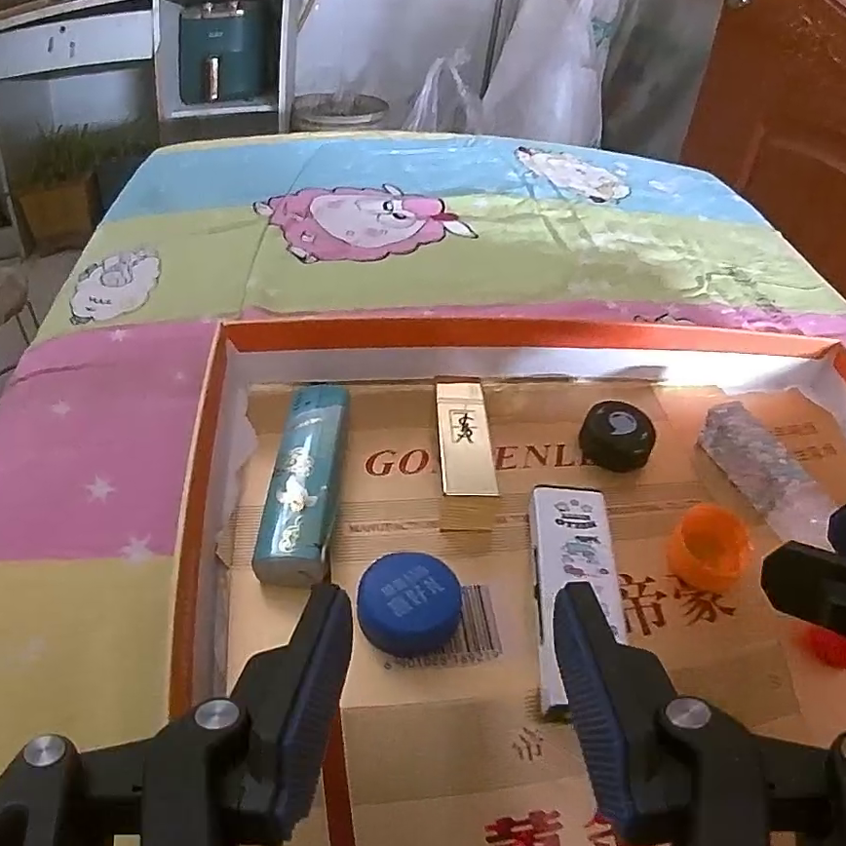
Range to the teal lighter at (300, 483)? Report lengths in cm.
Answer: About 18.7 cm
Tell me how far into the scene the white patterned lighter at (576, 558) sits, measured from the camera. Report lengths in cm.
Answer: About 17.8 cm
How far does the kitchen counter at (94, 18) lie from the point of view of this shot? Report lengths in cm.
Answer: About 94.7 cm
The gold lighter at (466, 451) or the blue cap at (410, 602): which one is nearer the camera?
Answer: The blue cap
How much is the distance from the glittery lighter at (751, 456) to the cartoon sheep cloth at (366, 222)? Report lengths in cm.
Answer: About 25.6 cm
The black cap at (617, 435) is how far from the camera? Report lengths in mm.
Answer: About 224 mm
